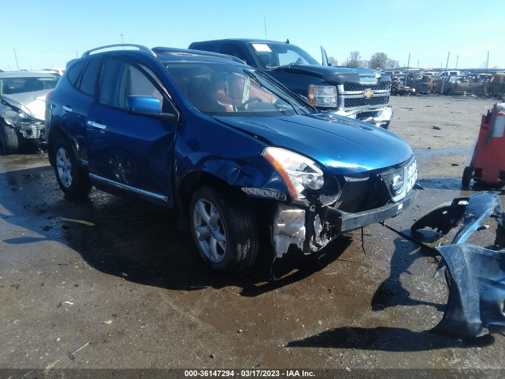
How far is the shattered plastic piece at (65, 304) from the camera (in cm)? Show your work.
Edge pixels: (57, 305), (74, 304)
Real span ≈ 12.7 cm
Apparent span = √((74 - 57)² + (305 - 304)²) = 17 px
Focal length ≈ 390 px
Depth = focal length × real span / apparent span = 390 × 12.7 / 17 = 291.4 cm
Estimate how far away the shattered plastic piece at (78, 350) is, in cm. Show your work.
Edge pixels: (88, 341), (70, 359)
Real span ≈ 15.2 cm
Apparent span = √((88 - 70)² + (359 - 341)²) = 25 px
Depth = focal length × real span / apparent span = 390 × 15.2 / 25 = 237.1 cm
